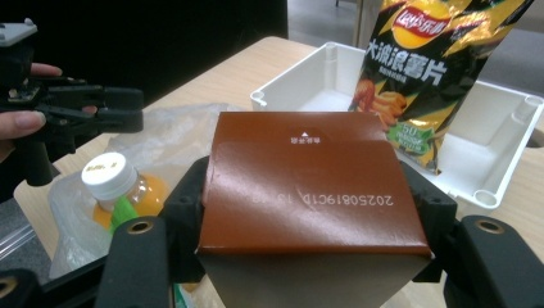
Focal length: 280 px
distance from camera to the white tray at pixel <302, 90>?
roughly 45.4 cm
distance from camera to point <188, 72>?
roughly 140.0 cm
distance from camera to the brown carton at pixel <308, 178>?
roughly 7.6 cm
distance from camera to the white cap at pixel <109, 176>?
roughly 18.0 cm
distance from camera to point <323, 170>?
roughly 7.8 cm
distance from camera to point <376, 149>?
roughly 8.3 cm
